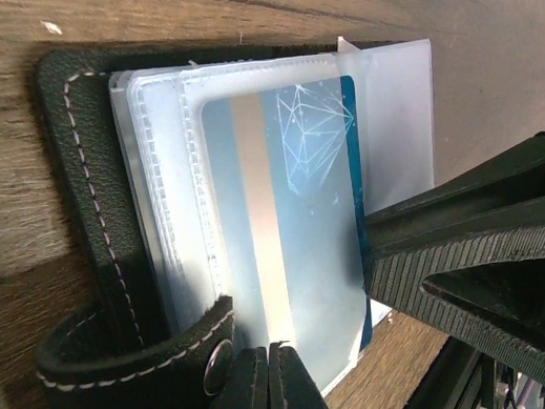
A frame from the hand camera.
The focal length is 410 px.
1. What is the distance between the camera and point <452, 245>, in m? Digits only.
0.107
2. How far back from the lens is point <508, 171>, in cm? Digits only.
12.9
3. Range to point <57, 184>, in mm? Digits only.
69
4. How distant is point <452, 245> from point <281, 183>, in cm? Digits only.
4.8
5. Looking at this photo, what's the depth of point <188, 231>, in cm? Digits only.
7.8
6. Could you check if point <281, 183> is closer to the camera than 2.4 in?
No.
